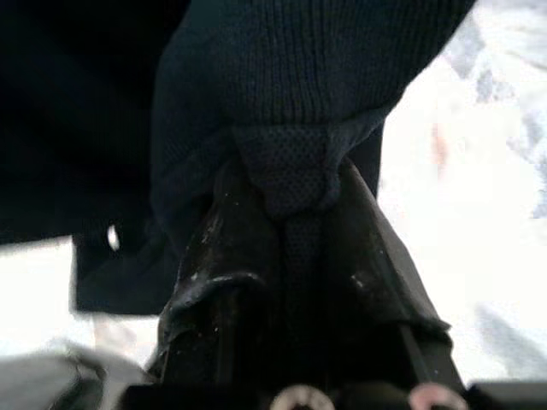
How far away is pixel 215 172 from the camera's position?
79 mm

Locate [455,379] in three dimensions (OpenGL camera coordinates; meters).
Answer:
(0.034, -0.033, -0.064)

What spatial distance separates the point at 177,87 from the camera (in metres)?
0.080

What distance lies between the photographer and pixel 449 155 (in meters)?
0.724

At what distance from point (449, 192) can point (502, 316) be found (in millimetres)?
245

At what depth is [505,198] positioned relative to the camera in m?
0.683

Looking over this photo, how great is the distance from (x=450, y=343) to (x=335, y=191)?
41mm

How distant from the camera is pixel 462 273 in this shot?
0.652 m

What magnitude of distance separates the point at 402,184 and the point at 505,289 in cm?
26.7

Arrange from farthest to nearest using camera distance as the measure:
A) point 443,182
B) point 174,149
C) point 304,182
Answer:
point 443,182, point 174,149, point 304,182

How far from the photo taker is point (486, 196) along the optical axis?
0.689 m

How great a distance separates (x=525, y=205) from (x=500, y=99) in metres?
0.242

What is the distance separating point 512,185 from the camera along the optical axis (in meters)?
0.688

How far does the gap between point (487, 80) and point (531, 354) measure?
1.845 ft

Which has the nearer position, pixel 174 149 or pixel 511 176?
pixel 174 149

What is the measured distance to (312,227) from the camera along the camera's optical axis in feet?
0.199

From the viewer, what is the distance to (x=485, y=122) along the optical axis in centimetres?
73.7

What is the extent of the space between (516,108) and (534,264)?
332 millimetres

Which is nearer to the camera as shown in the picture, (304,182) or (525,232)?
(304,182)

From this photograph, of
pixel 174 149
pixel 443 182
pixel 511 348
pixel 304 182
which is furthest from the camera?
pixel 443 182

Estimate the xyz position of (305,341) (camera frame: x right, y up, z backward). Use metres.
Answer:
(0.005, -0.024, -0.060)

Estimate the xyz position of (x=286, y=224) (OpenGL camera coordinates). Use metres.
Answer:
(0.002, -0.004, -0.060)

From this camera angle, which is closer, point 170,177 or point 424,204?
point 170,177
